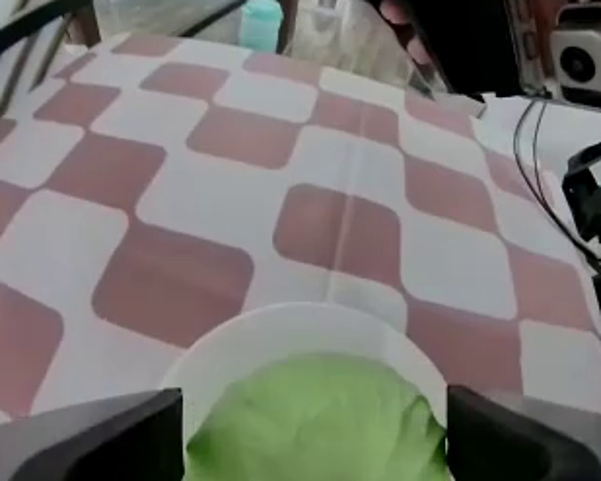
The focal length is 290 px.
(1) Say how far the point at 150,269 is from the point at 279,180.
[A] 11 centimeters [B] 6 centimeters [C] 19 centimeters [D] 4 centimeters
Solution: [A] 11 centimeters
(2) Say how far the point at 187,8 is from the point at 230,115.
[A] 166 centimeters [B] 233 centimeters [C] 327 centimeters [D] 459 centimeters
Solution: [C] 327 centimeters
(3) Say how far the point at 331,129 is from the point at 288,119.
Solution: 4 centimeters.
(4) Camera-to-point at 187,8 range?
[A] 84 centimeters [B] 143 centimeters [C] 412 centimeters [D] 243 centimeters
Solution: [D] 243 centimeters
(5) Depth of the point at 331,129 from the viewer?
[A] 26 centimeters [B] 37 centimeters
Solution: [A] 26 centimeters
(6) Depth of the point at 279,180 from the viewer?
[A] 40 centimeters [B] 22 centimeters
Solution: [B] 22 centimeters
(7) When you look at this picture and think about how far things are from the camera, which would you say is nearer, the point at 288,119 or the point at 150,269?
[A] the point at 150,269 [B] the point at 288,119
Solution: [A] the point at 150,269
